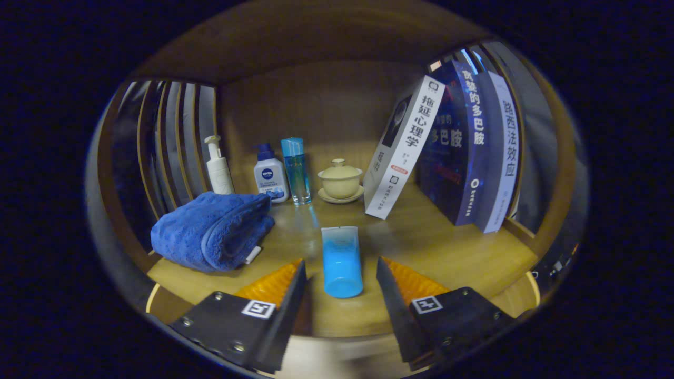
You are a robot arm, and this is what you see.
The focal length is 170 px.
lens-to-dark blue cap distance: 11.9 inches.
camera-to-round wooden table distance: Not in this picture.
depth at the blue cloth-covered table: No blue cloth-covered table visible.
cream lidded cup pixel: x=340, y=179
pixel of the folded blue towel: x=210, y=229
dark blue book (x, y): x=453, y=158
